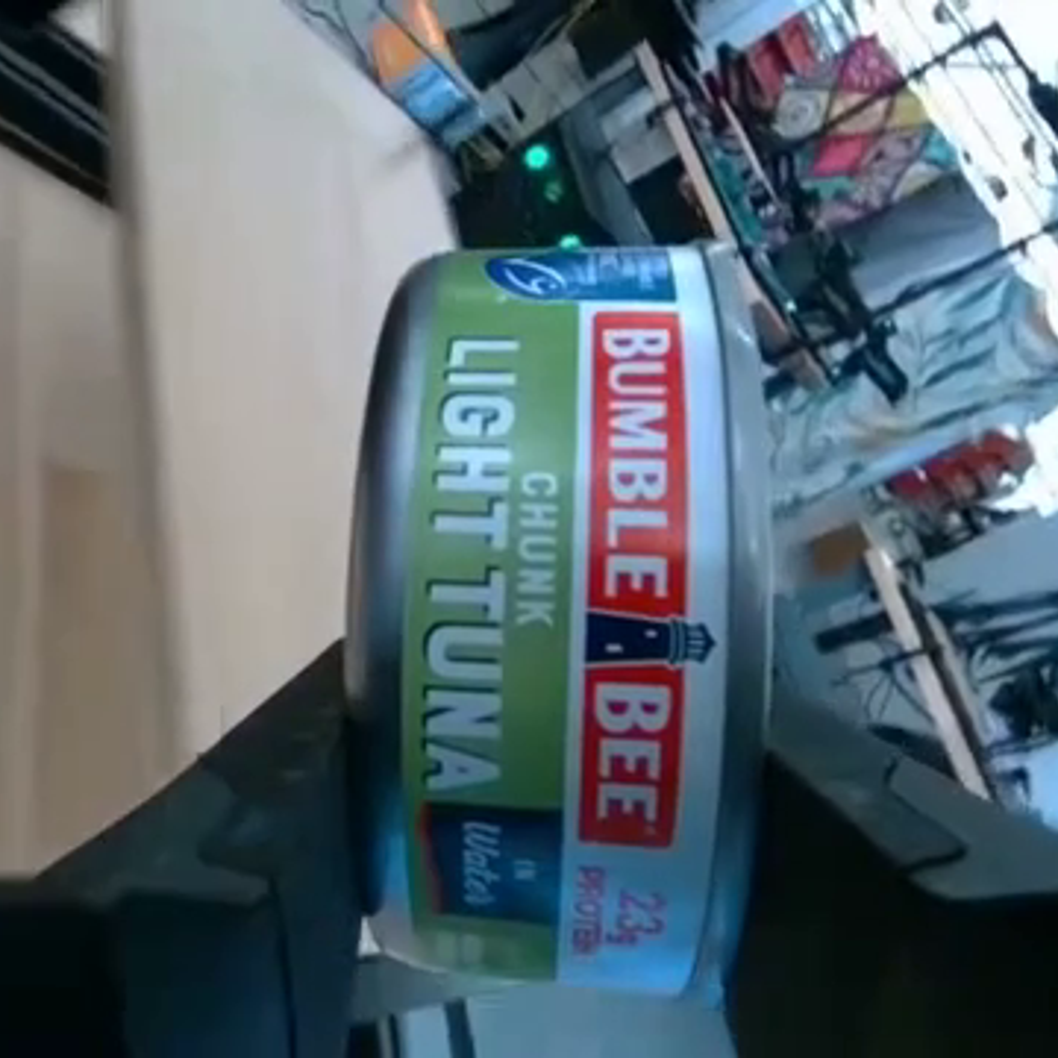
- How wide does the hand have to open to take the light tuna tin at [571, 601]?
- 3.5 centimeters.
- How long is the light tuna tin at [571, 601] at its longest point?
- 6.9 centimeters.
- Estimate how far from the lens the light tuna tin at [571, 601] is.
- 7.7 centimeters.
